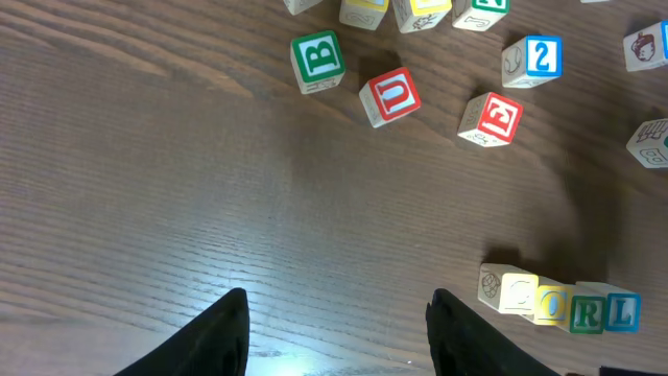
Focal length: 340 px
Input: I'd like to know the width of the cube @ (493, 114).
Output: about 3.8 centimetres
Input: Along the viewing direction, how far away is the cube @ (493, 114)?
Output: about 24.4 centimetres
